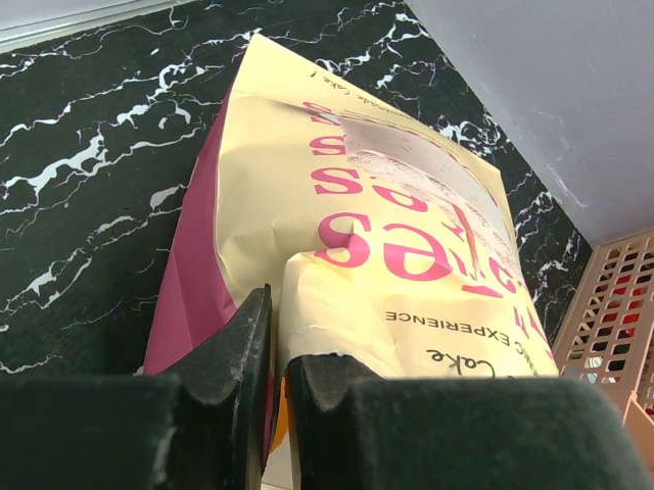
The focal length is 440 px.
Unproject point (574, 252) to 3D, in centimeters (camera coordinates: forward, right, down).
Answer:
(56.0, 29.5, 0.9)

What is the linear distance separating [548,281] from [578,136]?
18.2 cm

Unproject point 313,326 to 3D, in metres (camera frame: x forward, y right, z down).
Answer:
(0.112, -0.004, 0.021)

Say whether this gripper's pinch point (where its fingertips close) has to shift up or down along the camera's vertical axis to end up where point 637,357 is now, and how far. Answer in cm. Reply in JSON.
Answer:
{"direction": "down", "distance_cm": 7.5}

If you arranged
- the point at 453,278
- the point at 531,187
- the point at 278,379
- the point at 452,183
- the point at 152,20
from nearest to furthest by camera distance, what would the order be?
the point at 278,379, the point at 453,278, the point at 452,183, the point at 152,20, the point at 531,187

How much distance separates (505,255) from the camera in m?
0.18

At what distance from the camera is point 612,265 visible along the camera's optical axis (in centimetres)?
54.1

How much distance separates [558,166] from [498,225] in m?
0.45

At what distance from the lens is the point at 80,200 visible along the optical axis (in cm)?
28.5

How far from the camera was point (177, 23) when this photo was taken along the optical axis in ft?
1.24

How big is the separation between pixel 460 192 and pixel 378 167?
0.125 ft

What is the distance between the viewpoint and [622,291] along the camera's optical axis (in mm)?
489

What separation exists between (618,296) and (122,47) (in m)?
0.53

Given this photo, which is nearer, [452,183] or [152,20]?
[452,183]

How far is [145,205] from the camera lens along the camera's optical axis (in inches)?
12.11

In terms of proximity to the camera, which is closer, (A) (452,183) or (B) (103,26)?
(A) (452,183)

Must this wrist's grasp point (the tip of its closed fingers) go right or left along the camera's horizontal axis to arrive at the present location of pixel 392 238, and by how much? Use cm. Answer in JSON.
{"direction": "right", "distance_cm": 3.8}

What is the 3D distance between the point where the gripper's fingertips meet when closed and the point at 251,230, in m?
0.03

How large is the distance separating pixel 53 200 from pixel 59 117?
65 mm

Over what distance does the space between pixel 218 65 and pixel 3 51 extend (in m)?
0.16

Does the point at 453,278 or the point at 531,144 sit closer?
the point at 453,278

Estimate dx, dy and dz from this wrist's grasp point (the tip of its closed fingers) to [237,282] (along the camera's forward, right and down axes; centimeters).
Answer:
(0.2, -1.3, -0.7)

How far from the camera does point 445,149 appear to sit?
22.3cm

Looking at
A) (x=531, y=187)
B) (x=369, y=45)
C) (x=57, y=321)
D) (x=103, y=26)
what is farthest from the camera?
(x=531, y=187)

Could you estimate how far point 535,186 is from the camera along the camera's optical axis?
0.57 m

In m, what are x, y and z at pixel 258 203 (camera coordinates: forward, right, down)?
(0.161, -0.026, -0.015)

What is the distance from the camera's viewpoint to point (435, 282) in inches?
5.43
